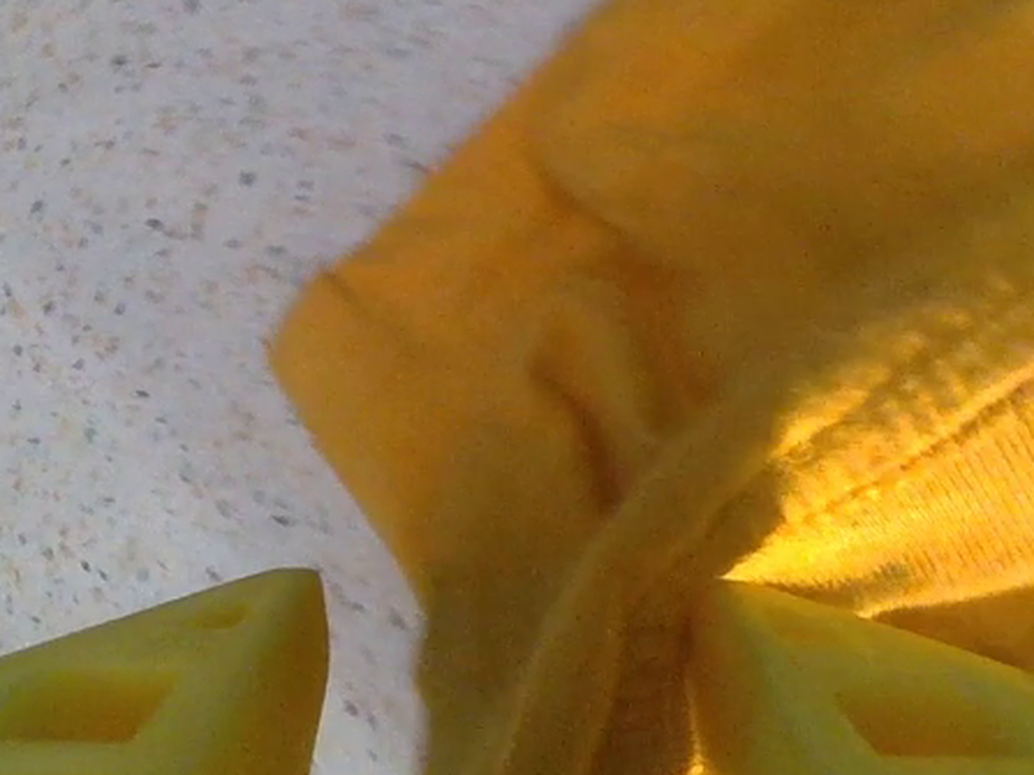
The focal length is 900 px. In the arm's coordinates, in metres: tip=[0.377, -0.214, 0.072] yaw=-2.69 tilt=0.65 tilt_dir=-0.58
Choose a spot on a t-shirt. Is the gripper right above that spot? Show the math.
T-shirt: pixel (863, 204)
Going straight down, the gripper lands at: (637, 531)
Error right in the picture ≈ 0.037 m
Error up in the picture ≈ 0.050 m
Picture right, in the arm's axes = (cos(yaw), sin(yaw)) = (cos(-2.69), sin(-2.69)) = (-0.900, -0.436)
Picture up, in the arm's axes = (-sin(yaw), cos(yaw)) = (0.436, -0.900)
Move = error right × picture right + error up × picture up = 0.037 × (-0.900, -0.436) + 0.050 × (0.436, -0.900) = (-0.011, -0.061) m
Goal = tip + move = (0.377, -0.214) + (-0.011, -0.061) = (0.366, -0.275) m
Length of the move = √((-0.011)² + (-0.061)²) = 0.062 m
Lined up (within 0.02 m)? 0.062 ≥ 0.02, so no
